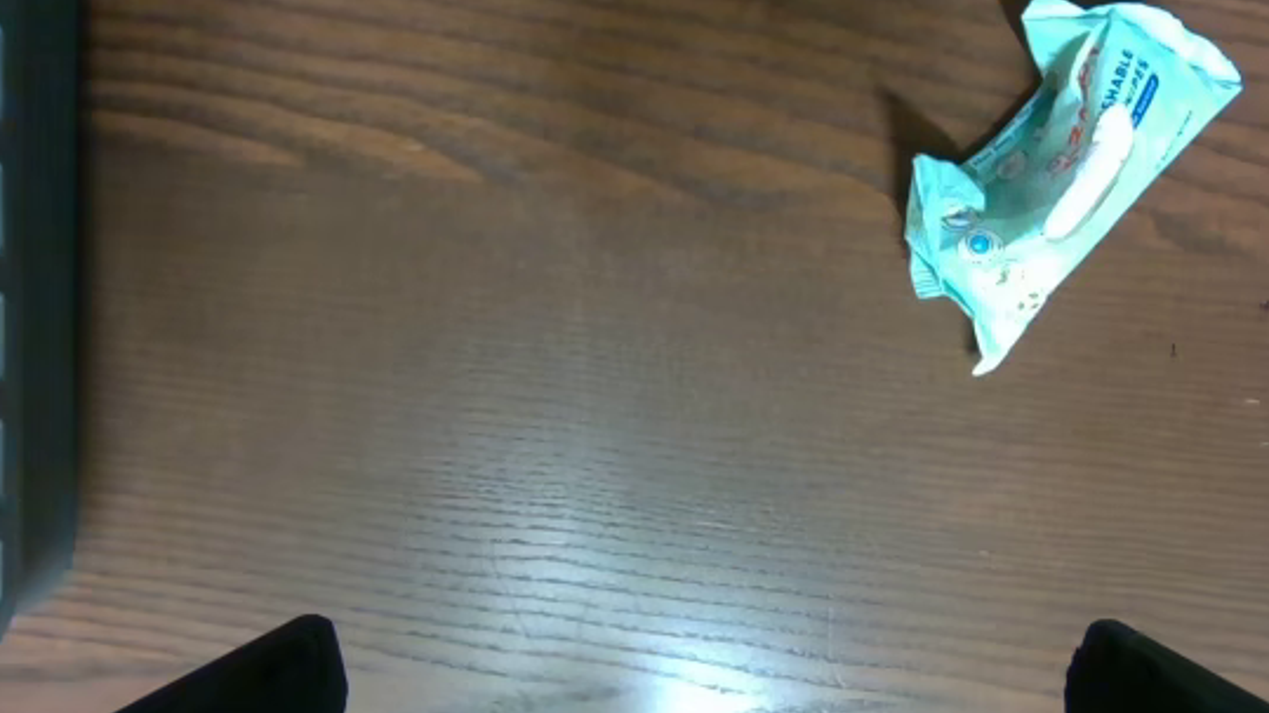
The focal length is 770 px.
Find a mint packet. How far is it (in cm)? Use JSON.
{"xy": [1015, 212], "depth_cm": 23.9}
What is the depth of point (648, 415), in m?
0.278
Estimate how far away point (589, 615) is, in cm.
28.6
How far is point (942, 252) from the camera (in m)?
0.240
